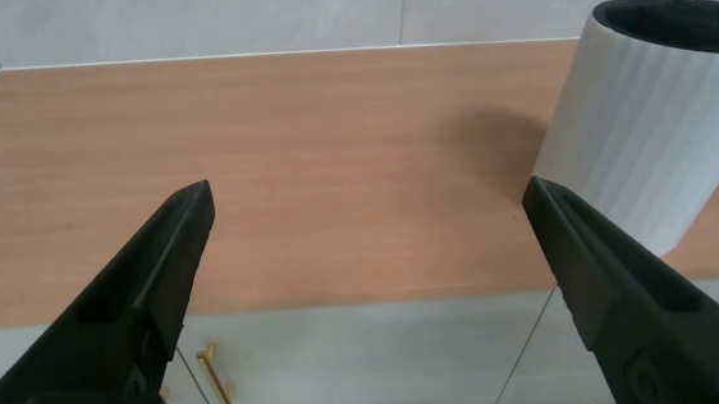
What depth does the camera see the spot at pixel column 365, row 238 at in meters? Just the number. 0.434
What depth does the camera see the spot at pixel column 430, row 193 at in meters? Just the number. 0.492
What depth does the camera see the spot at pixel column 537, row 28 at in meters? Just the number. 0.873
